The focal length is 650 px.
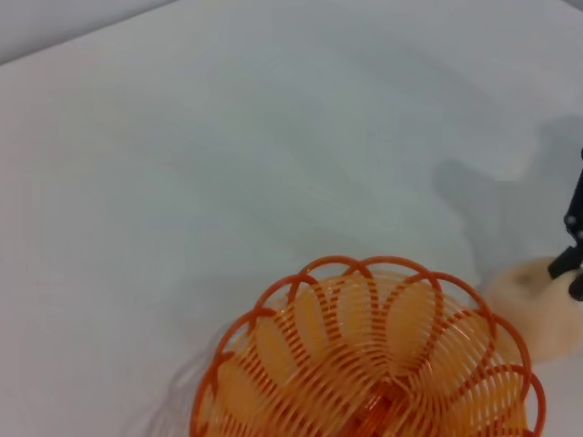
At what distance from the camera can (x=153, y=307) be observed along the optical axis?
1.063 feet

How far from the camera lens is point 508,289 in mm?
369

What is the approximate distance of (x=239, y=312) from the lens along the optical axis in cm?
33.8

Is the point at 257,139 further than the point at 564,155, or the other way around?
the point at 564,155

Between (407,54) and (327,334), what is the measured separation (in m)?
0.348

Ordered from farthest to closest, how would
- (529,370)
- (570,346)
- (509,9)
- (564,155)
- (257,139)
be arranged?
(509,9) → (564,155) → (257,139) → (570,346) → (529,370)

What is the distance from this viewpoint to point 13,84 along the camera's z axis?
15.98 inches

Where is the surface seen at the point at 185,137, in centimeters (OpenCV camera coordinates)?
(-6.7, -5.2, 42.0)

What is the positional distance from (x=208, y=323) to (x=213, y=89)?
0.651ft

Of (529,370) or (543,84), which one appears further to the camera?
(543,84)

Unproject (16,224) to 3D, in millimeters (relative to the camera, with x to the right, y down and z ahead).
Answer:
(-140, 3, 335)

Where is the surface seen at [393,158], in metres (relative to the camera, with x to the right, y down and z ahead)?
(0.073, -0.043, 0.471)

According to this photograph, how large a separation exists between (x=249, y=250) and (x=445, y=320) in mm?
113

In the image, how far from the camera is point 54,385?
0.926ft

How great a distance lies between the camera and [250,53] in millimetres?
510

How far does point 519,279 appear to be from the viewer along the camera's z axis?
0.369 metres

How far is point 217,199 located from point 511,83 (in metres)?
0.343

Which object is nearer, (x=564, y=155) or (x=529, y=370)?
(x=529, y=370)

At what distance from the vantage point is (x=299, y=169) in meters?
0.432

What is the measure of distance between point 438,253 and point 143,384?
0.207m

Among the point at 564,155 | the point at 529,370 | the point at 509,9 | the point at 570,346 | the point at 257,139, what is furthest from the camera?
the point at 509,9

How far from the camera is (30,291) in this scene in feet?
1.019

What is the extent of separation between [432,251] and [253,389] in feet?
0.589
